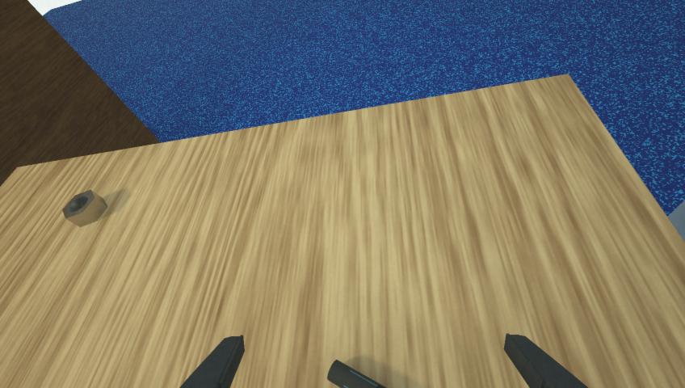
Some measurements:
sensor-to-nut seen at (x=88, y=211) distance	15.2 in
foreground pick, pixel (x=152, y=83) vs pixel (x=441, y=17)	pixel (x=441, y=17)
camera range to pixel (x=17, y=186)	19.4 in
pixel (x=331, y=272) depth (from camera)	11.0 in
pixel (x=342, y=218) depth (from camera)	12.3 in
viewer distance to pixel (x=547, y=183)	11.1 in
